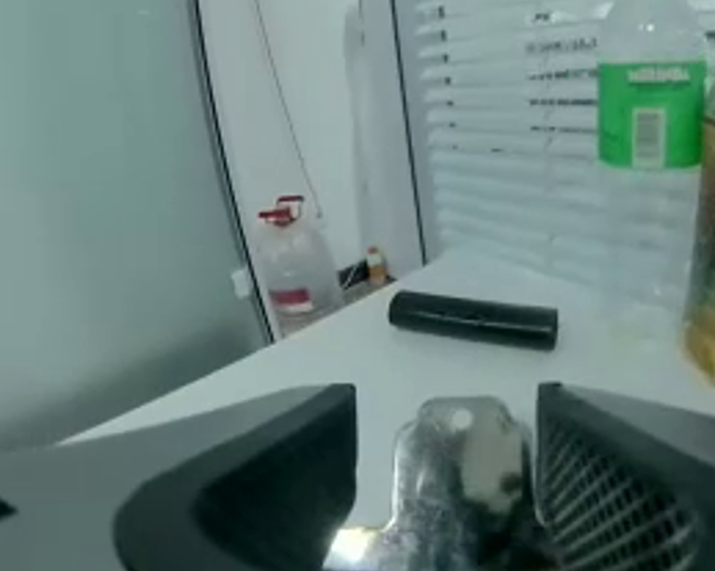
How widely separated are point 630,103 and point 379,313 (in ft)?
0.764

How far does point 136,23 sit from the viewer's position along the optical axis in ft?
3.133

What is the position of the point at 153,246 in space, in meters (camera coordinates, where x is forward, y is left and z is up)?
(1.182, 0.588, 0.093)

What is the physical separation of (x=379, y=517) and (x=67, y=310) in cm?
120.0

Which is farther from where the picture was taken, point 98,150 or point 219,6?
point 219,6

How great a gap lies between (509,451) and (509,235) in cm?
27.0

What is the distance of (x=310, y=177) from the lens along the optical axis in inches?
65.99

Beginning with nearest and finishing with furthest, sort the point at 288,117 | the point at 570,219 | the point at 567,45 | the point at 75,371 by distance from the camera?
the point at 567,45 < the point at 570,219 < the point at 75,371 < the point at 288,117

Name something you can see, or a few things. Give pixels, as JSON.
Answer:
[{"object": "clip", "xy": [462, 484]}]

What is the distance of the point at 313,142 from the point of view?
1.625 m

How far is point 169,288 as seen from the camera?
4.090 feet

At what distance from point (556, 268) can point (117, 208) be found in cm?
114.0

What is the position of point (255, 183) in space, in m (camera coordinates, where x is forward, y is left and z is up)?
(1.507, 0.381, 0.361)

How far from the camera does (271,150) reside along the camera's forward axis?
1.519m

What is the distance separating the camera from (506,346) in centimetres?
26.5

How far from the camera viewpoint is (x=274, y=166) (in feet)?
5.056

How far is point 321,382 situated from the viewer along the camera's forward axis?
277 millimetres

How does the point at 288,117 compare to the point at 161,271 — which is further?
the point at 288,117
